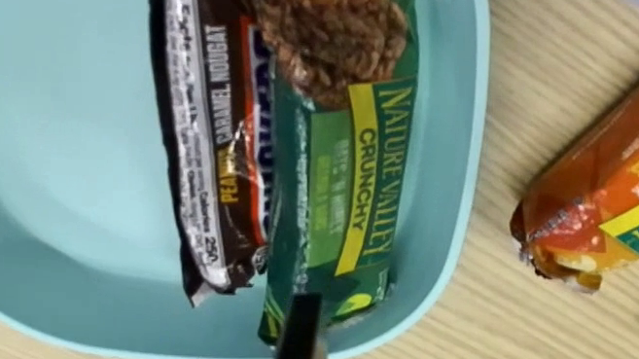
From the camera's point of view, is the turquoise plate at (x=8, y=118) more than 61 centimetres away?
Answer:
nope
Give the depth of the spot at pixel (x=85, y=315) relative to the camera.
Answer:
27.3 centimetres
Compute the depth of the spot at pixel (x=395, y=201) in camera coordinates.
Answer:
23.3 centimetres
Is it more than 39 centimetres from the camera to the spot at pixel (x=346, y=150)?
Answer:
nope
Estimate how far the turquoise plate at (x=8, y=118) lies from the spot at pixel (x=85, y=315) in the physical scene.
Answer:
7.5 centimetres
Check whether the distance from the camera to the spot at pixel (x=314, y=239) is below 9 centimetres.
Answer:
nope
